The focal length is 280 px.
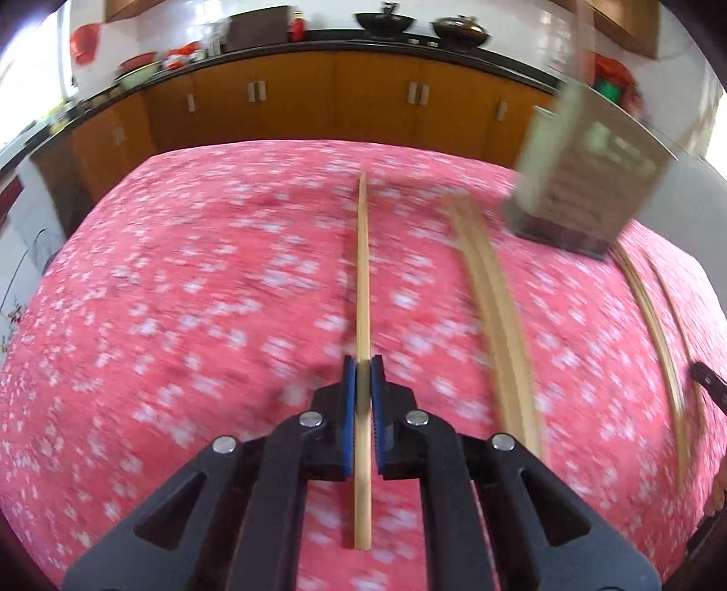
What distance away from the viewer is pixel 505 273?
17.5 cm

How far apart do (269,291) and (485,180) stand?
243 mm

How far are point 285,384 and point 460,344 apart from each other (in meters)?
0.091

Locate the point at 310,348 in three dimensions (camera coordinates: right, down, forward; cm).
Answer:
(-2.5, 2.5, 13.3)

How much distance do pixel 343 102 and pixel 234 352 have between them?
4.296 ft

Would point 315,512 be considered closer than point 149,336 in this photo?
Yes

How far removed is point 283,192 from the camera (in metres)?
0.215

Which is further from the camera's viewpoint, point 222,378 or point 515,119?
point 515,119

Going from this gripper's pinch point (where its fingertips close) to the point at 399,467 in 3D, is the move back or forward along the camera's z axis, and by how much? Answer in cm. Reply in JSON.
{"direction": "back", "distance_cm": 6.7}

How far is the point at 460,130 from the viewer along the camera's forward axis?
1.106 meters

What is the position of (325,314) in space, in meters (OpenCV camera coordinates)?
(-0.019, 0.009, 0.145)

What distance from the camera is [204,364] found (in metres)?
0.121

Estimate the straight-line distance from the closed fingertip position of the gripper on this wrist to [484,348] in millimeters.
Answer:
67

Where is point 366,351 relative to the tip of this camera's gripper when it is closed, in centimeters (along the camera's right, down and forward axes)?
(0.2, -1.0, -0.2)

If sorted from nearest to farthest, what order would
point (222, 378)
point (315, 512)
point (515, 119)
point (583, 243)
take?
point (315, 512), point (222, 378), point (583, 243), point (515, 119)

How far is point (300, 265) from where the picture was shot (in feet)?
0.541

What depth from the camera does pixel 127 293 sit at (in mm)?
141

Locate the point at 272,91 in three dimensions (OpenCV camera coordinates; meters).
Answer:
(-0.421, -0.967, 1.003)

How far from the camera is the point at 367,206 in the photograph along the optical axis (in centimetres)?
20.8

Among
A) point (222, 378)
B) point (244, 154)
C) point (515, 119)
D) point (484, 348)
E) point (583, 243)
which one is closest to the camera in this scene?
point (222, 378)

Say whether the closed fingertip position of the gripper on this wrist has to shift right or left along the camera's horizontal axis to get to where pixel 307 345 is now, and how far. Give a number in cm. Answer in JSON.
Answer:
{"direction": "left", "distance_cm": 2.6}

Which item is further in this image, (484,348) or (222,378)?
(484,348)

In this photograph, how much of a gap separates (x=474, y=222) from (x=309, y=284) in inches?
5.54

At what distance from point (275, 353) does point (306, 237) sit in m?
0.085

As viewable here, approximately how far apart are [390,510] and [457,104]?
4.584 feet

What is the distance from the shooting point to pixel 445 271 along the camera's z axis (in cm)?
17.1

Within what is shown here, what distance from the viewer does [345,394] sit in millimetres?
88
